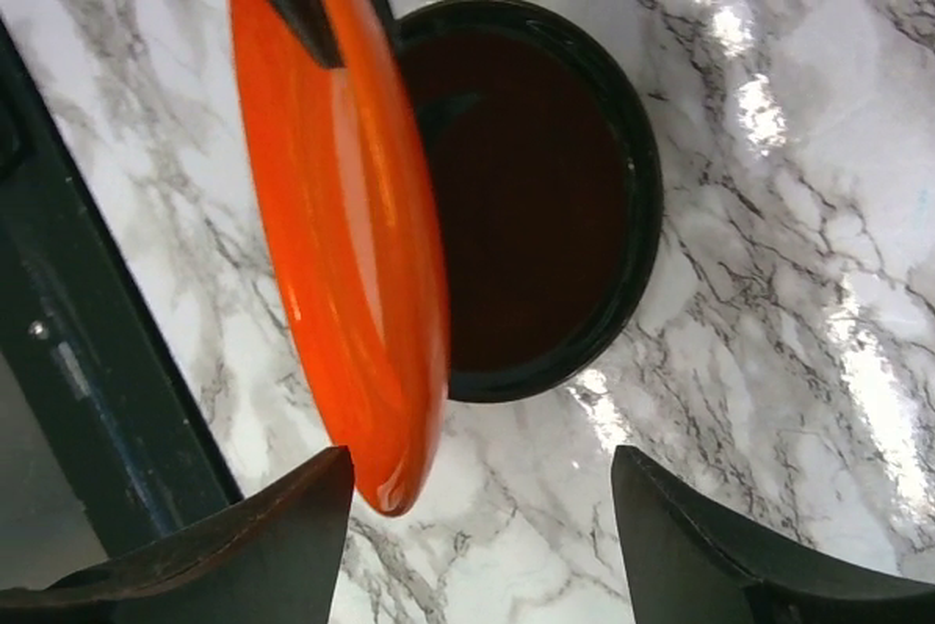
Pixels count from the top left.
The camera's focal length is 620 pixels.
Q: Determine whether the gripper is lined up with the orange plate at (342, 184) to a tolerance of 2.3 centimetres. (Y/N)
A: N
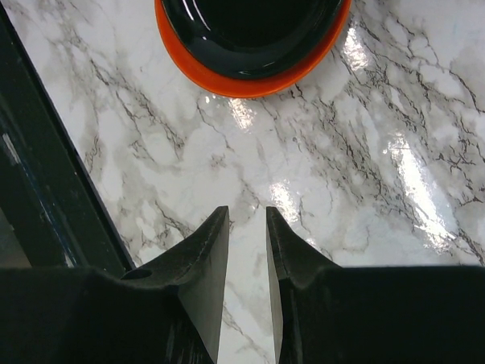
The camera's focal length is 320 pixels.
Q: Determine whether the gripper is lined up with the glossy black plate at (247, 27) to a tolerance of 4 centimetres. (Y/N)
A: Y
